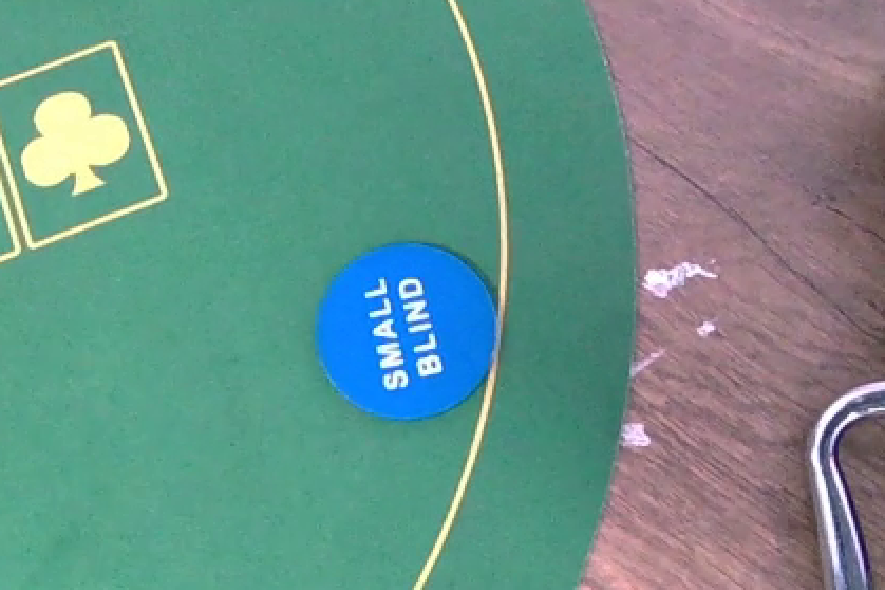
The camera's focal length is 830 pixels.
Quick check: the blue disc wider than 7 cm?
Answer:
No.
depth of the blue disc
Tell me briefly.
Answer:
I'd say 22.5 cm.
